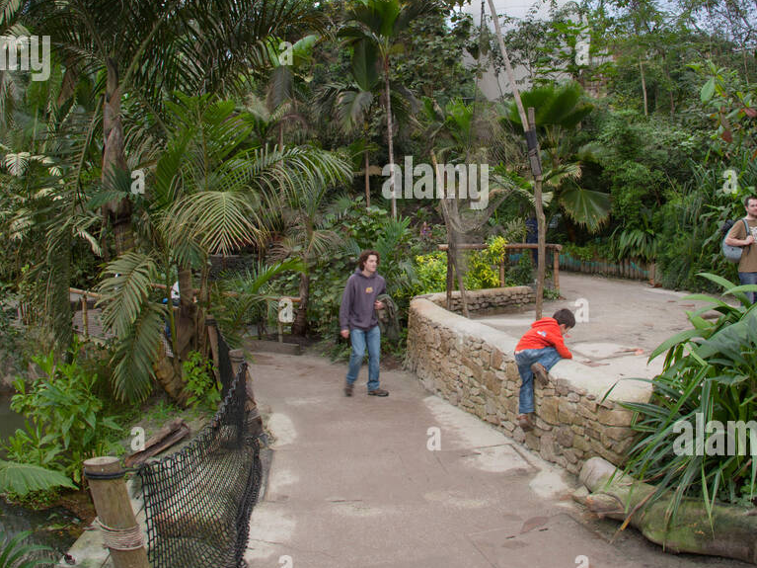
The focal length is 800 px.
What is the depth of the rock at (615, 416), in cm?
545.7
